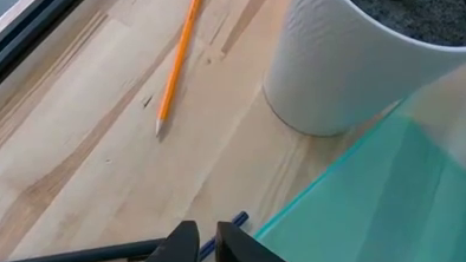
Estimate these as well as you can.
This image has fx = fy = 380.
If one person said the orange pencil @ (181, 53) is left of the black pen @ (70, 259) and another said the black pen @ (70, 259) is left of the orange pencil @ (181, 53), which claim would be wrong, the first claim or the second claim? the first claim
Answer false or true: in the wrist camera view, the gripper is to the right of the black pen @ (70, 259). true
